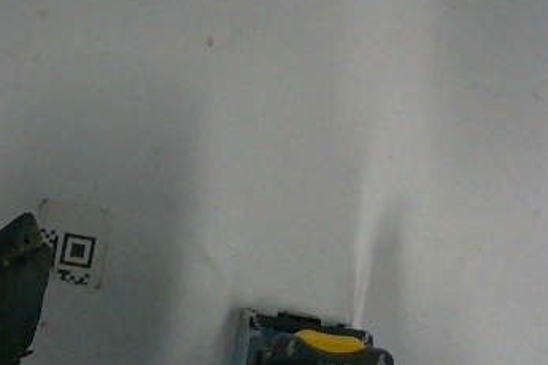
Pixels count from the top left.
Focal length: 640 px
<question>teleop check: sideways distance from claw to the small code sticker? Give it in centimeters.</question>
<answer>Left by 5.2 cm</answer>
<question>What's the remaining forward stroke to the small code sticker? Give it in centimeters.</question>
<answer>Approx. 4.1 cm</answer>
